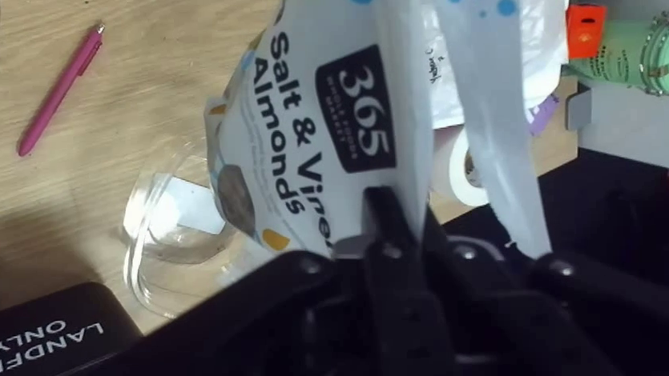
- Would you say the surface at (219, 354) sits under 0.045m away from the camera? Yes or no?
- No
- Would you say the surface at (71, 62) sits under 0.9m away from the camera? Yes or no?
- Yes
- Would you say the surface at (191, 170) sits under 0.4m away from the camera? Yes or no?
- No
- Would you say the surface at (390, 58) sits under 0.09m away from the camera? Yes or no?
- No
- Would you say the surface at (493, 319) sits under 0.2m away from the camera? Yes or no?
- Yes
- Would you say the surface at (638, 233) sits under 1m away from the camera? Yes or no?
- No
